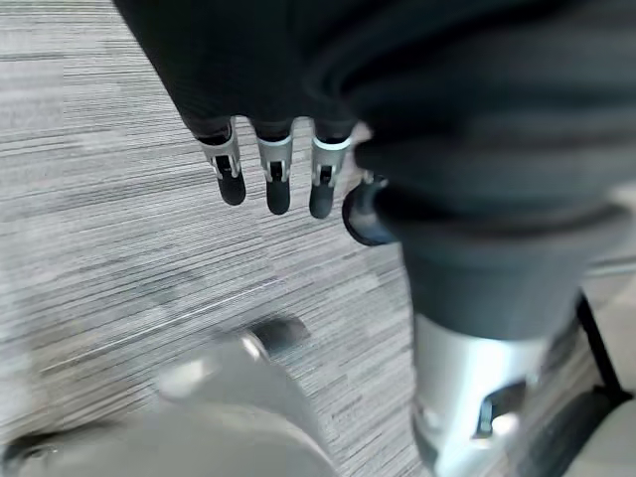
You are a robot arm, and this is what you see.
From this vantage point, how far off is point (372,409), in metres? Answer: 0.713 metres
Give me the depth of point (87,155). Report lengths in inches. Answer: 20.1 inches
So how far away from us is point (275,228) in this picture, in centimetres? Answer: 64.5 centimetres
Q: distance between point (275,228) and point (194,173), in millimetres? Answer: 183 millimetres
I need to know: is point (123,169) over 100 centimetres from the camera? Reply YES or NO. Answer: NO
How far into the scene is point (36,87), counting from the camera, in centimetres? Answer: 48.8 centimetres
